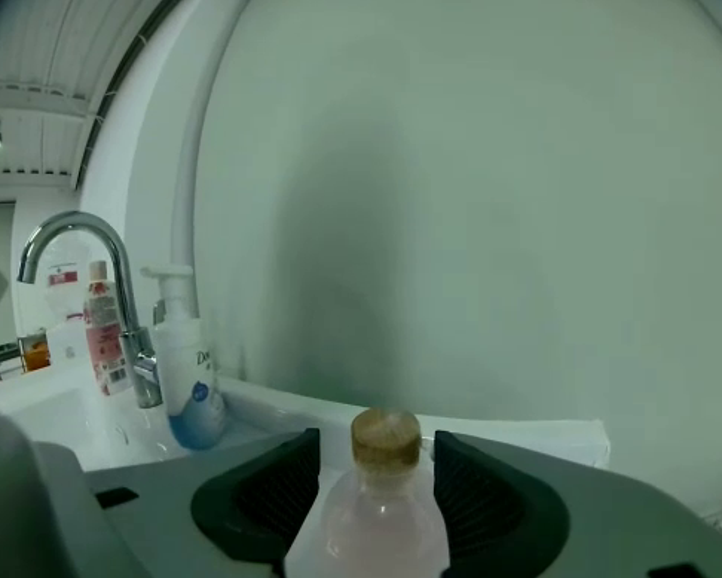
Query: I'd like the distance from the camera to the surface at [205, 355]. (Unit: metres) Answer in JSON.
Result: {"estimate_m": 0.182}
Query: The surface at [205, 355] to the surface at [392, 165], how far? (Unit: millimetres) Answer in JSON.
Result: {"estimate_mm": 321}
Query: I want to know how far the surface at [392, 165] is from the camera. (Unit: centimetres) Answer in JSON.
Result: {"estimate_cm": 29.8}
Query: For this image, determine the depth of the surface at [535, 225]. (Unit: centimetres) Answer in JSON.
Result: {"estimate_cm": 23.0}
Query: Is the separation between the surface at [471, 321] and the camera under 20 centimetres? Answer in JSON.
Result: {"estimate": false}
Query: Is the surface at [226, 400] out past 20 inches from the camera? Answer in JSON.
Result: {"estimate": false}
